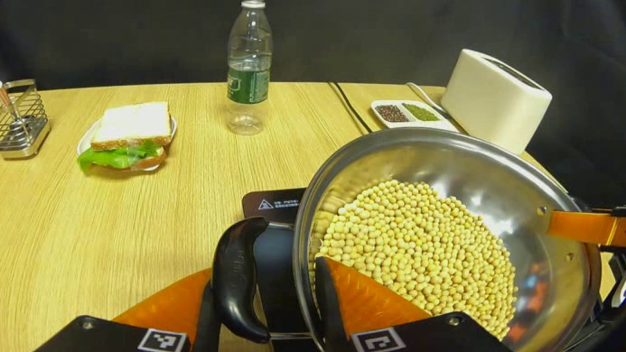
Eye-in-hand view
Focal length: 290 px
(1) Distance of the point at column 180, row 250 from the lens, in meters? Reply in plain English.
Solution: From where the picture was taken, the point at column 180, row 250 is about 0.265 meters away.
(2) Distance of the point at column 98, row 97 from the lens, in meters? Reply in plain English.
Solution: From where the picture was taken, the point at column 98, row 97 is about 0.423 meters away.
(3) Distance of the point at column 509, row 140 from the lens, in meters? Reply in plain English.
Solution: From where the picture was taken, the point at column 509, row 140 is about 0.400 meters away.
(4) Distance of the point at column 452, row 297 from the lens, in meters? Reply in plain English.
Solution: From where the picture was taken, the point at column 452, row 297 is about 0.201 meters away.
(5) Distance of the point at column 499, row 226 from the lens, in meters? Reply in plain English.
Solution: From where the picture was taken, the point at column 499, row 226 is about 0.274 meters away.
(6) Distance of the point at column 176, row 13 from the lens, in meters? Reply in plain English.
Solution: From where the picture was taken, the point at column 176, row 13 is about 0.458 meters away.
